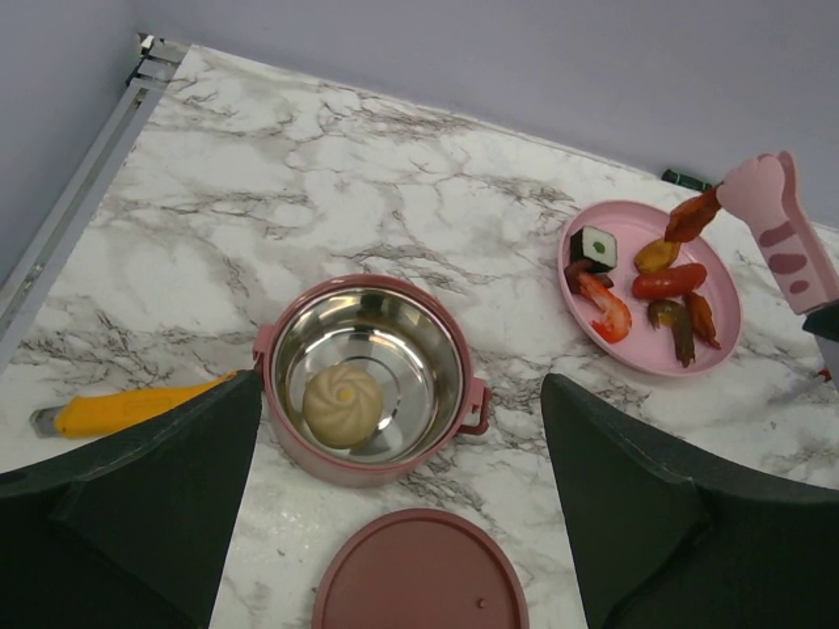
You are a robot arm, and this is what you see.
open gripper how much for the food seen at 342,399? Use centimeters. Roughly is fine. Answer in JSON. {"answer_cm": 6}
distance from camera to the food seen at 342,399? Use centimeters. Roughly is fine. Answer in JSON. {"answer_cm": 36}
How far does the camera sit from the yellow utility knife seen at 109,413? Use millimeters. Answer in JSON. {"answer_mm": 347}
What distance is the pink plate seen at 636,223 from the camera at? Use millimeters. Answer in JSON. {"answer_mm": 558}
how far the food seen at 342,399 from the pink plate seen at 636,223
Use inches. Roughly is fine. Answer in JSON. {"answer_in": 15}
